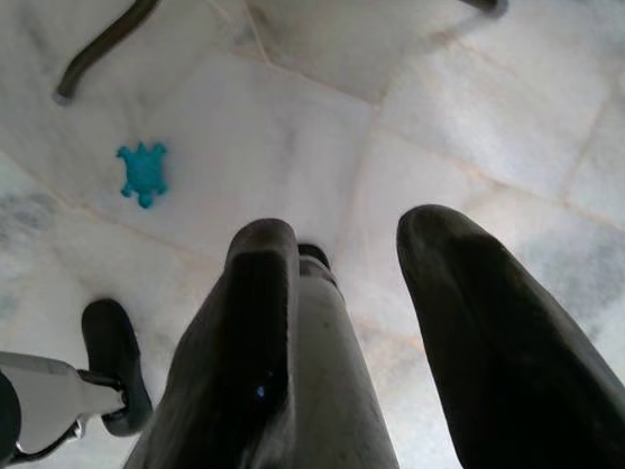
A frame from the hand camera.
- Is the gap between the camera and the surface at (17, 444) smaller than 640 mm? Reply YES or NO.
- YES
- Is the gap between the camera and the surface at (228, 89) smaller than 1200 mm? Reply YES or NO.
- YES
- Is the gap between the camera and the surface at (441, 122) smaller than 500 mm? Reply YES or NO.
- NO
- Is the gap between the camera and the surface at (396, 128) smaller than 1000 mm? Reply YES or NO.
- YES
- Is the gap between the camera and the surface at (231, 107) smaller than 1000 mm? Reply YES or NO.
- YES
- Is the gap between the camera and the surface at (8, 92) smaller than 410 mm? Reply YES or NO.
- NO
